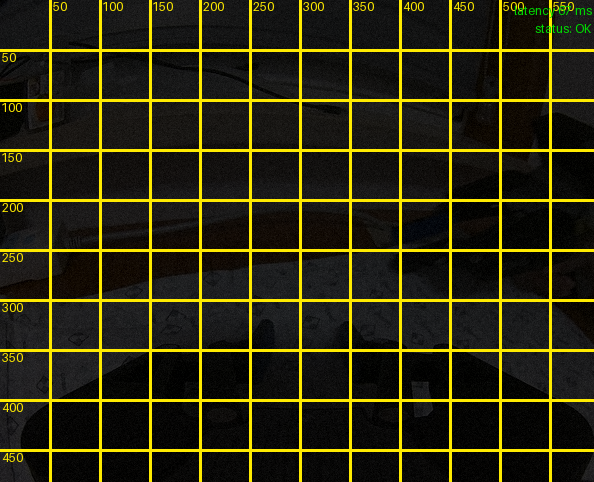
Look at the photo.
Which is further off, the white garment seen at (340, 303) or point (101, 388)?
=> The white garment seen at (340, 303).
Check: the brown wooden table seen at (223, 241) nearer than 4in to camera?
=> No.
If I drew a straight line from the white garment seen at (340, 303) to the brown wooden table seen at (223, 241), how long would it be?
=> Roughly 4.9in.
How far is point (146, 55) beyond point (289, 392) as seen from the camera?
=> Roughly 4.3in.
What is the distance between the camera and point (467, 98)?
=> Roughly 15.2in.
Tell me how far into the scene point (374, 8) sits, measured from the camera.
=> Roughly 11.1in.
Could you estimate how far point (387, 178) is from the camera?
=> Roughly 13.3in.
